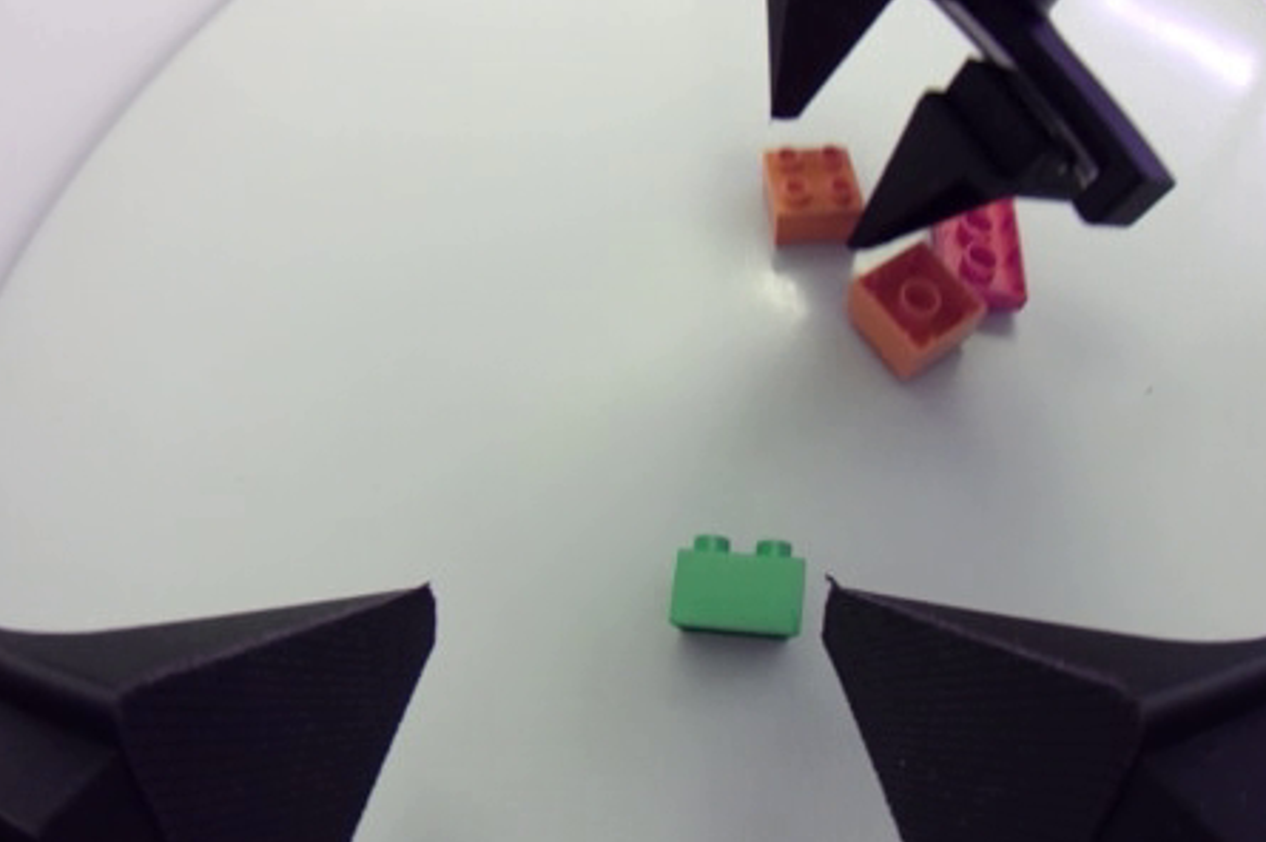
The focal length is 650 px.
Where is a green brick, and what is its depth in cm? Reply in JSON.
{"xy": [743, 587], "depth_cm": 14.9}
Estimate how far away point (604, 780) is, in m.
0.165
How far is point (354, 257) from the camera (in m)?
0.250
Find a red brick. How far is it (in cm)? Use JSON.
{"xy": [985, 251], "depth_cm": 19.4}
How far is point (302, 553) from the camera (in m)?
0.206
